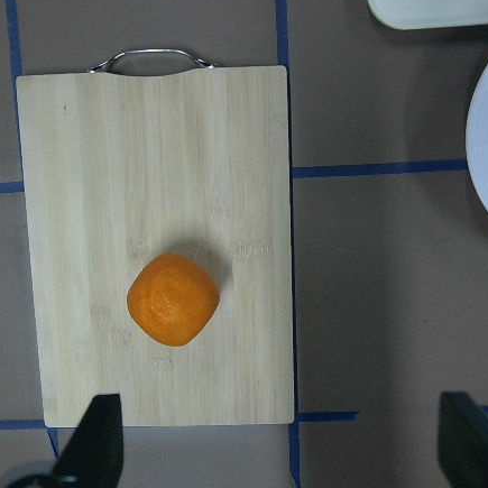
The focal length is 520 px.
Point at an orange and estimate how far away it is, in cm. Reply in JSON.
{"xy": [173, 300], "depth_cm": 41.7}
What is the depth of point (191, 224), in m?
0.47
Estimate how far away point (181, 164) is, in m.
0.46
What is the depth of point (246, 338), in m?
0.48
